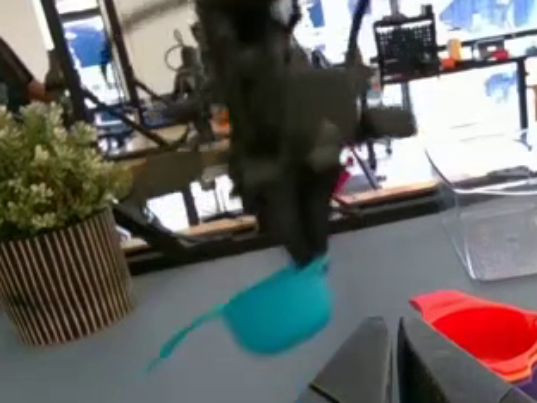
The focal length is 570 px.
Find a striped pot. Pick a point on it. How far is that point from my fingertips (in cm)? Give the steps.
Where the fingertips would meet: at (406, 355), depth ≈ 10.9 cm
Striped pot: at (61, 279), depth ≈ 56.9 cm
Forward = object depth - fingertip depth = 56.9 - 10.9 = 46.0 cm
Right of the fingertips ≈ -30.5 cm
Down from the fingertips ≈ 0.2 cm
Straight-line distance = √(forward² + right² + down²) = √(46.0² + (-30.5)² + 0.2²) = 55.2 cm
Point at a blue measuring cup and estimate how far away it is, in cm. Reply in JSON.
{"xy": [277, 312], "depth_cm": 33.6}
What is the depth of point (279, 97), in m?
0.316
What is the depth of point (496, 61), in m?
4.135
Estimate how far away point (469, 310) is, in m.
0.368
